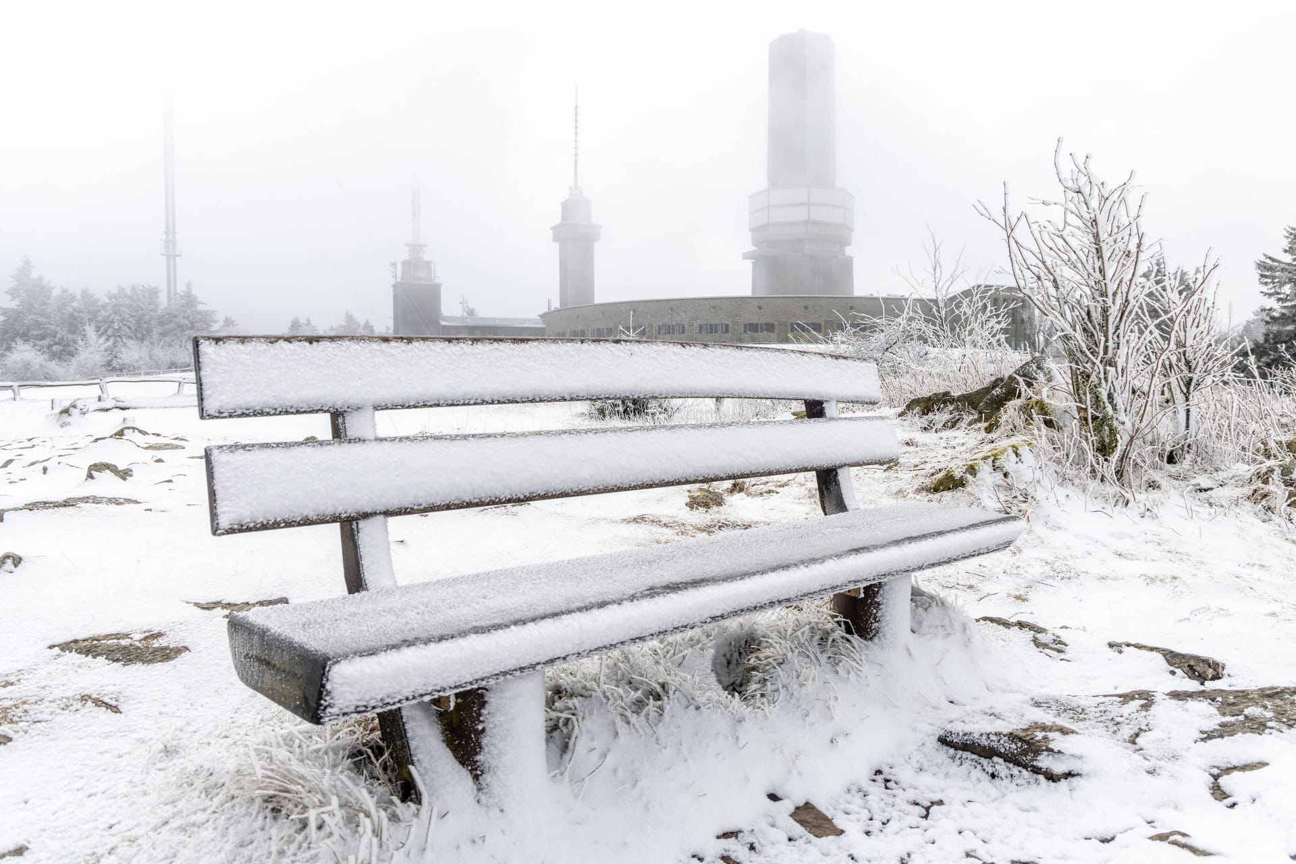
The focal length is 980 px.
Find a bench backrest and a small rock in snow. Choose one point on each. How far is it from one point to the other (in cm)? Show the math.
Bench backrest: pixel (505, 456), depth ≈ 216.3 cm
Small rock in snow: pixel (1014, 746), depth ≈ 234.7 cm
Difference in the image plane ≈ 138.4 cm
Depth difference = 234.7 − 216.3 = 18.4 cm
Total distance = √(difference in the image plane² + depth difference²) = √(138.4² + 18.4²) = 139.6 cm
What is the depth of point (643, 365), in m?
2.50
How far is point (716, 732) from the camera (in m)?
2.26
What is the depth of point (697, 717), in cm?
227.8
